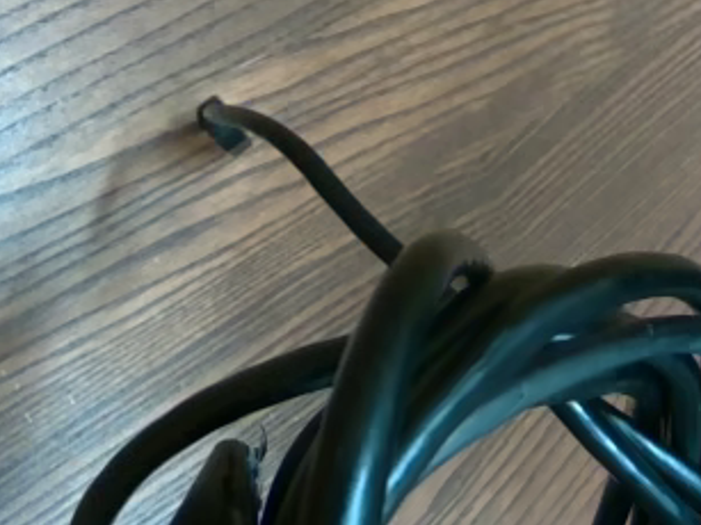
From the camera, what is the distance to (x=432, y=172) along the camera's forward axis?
0.970ft

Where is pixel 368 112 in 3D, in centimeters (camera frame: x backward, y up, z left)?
(-27.7, 5.6, -0.6)

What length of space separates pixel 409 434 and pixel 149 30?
19.1 cm

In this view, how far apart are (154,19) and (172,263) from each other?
0.254ft

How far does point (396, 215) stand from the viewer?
0.285 metres

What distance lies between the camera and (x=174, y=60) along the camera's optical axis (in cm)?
23.1

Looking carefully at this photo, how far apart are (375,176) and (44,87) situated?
4.84 inches

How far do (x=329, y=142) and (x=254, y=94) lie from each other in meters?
0.034

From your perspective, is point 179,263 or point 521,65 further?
point 521,65

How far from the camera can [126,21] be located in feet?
0.725

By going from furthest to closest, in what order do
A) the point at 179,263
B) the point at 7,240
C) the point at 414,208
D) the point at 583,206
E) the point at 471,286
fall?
the point at 583,206
the point at 414,208
the point at 179,263
the point at 7,240
the point at 471,286

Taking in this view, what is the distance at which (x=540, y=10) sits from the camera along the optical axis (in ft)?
1.087

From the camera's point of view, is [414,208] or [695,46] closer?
[414,208]

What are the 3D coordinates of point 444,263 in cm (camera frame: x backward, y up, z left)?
(-7.7, 0.0, -0.9)

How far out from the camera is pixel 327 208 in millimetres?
266

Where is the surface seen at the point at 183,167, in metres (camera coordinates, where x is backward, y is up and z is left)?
(-0.233, 0.030, 0.054)

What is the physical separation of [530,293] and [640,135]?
1.071ft

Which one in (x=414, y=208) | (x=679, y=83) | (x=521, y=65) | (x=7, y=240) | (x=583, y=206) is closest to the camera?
(x=7, y=240)

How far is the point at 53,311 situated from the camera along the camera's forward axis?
0.692ft

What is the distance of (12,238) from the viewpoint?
20.3 centimetres

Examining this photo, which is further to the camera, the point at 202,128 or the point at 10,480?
the point at 202,128

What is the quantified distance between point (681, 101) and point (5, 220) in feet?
1.115

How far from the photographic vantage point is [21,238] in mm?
205
